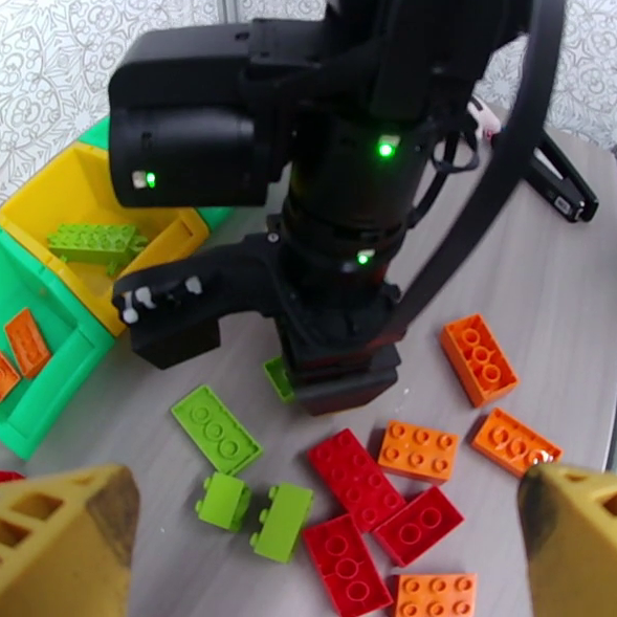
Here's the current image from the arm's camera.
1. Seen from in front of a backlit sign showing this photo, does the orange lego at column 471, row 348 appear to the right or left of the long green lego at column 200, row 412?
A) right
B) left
A)
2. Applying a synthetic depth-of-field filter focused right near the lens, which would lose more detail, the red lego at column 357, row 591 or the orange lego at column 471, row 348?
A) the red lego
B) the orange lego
B)
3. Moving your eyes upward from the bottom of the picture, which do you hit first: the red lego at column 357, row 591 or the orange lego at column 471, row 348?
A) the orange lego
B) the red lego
B)
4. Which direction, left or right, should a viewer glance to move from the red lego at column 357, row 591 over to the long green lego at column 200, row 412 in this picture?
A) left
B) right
A)
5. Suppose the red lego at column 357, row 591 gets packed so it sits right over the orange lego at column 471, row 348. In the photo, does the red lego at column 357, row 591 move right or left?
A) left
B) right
B)
